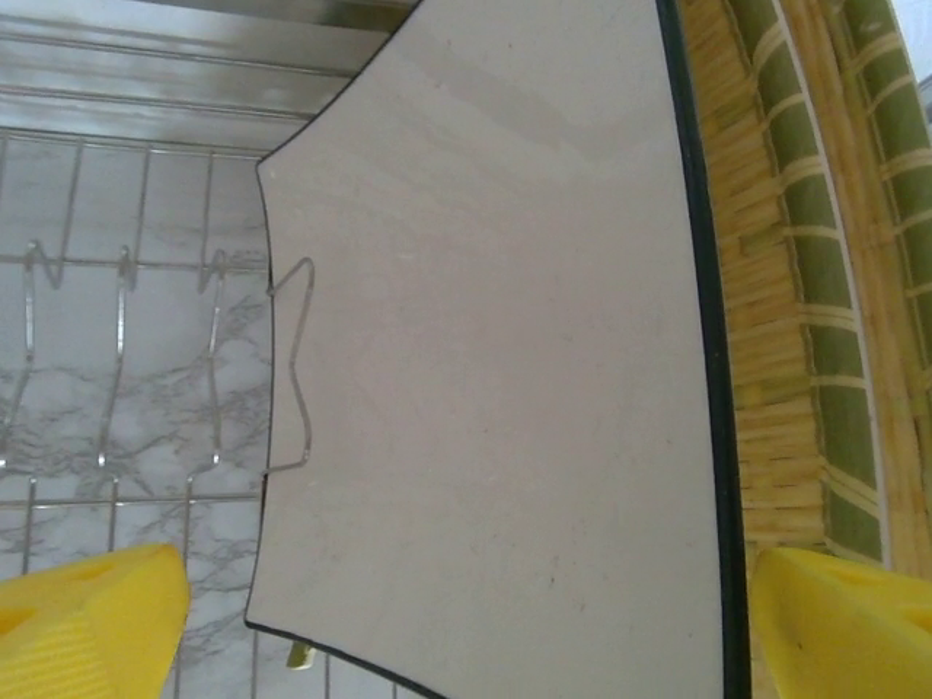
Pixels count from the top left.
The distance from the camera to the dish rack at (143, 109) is twenty-seven centimetres.
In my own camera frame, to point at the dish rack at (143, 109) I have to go up.
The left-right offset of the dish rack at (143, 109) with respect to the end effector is sixteen centimetres left.
